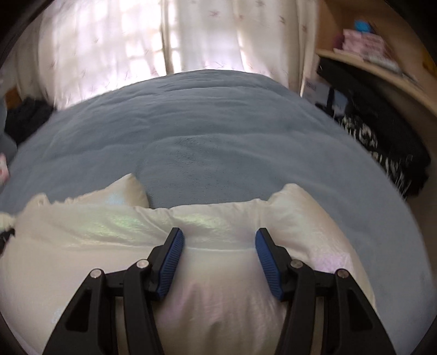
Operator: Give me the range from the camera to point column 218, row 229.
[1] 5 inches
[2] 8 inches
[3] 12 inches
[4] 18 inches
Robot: [1] 5 inches
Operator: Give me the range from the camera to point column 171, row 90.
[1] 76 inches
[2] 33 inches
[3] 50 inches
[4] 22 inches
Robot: [4] 22 inches
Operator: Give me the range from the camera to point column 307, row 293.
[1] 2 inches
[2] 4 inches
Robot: [1] 2 inches
